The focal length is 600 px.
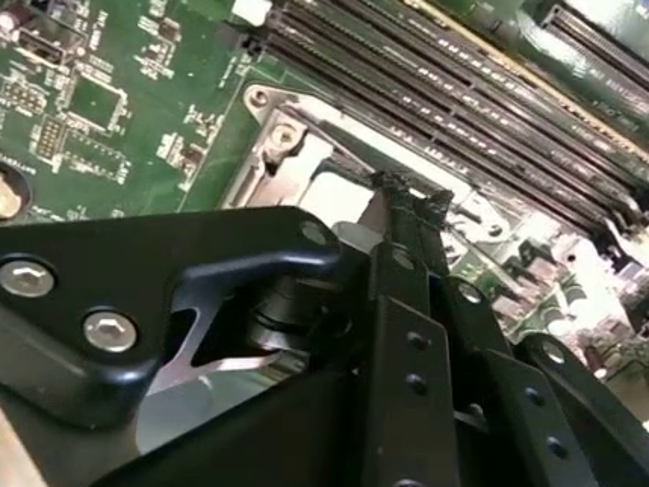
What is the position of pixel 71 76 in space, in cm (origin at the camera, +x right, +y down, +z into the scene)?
(-8.0, -5.3, 19.4)

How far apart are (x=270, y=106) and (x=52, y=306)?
0.131 m

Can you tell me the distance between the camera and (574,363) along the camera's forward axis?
11.4 centimetres

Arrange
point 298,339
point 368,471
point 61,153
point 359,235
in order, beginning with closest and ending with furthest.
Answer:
1. point 368,471
2. point 298,339
3. point 359,235
4. point 61,153

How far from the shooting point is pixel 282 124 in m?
0.190

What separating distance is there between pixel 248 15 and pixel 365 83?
4.2cm

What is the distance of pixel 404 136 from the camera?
0.194m

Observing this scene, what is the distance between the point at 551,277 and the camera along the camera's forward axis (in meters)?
0.220

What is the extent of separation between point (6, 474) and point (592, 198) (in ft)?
0.611

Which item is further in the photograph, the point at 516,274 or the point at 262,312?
the point at 516,274

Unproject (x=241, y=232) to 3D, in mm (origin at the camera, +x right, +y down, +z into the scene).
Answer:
(-14, -2, 104)

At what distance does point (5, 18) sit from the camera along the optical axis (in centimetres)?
17.3

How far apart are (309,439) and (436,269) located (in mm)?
61

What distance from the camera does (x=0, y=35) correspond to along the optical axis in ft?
0.617

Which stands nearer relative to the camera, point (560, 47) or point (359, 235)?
point (359, 235)

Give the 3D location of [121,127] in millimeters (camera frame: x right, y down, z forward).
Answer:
(-67, -38, 202)

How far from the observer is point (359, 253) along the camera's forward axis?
0.123 metres

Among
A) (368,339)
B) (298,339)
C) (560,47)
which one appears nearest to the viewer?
(368,339)

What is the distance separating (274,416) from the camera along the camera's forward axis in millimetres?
76

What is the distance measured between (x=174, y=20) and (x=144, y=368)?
5.44 inches

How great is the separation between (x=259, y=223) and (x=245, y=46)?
0.079 metres

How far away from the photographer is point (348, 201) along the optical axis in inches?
7.93

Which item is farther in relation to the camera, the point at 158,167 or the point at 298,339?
the point at 158,167
